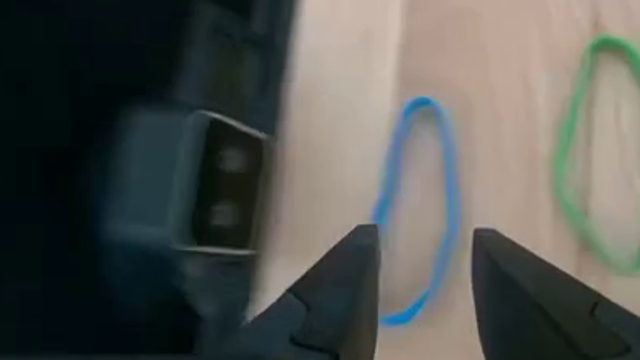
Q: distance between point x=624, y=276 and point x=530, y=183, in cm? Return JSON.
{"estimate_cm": 4.0}
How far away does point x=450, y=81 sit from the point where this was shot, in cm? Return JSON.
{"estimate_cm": 18.2}
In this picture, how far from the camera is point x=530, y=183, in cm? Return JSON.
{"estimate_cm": 16.6}
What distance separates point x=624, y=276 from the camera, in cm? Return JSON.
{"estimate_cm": 15.2}
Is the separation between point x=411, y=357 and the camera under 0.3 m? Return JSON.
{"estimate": true}
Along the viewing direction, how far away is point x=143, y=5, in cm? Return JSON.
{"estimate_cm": 23.6}
